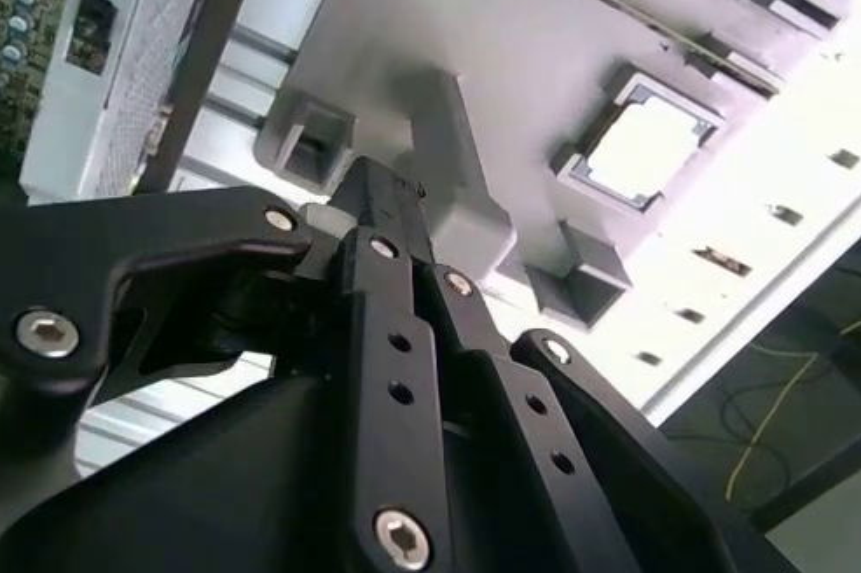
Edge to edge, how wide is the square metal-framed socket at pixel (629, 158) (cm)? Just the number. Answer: 6.5
